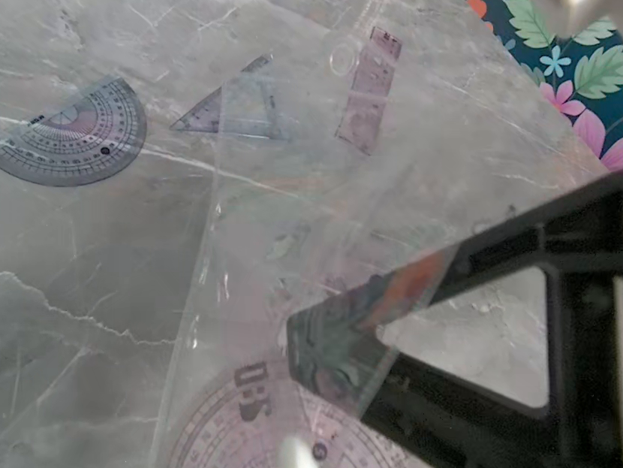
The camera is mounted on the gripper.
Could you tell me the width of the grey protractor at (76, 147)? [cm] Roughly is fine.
roughly 5 centimeters
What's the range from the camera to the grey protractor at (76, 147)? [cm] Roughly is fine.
The grey protractor at (76, 147) sits about 29 centimeters away.
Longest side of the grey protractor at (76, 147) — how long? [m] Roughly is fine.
I'd guess 0.09 meters.
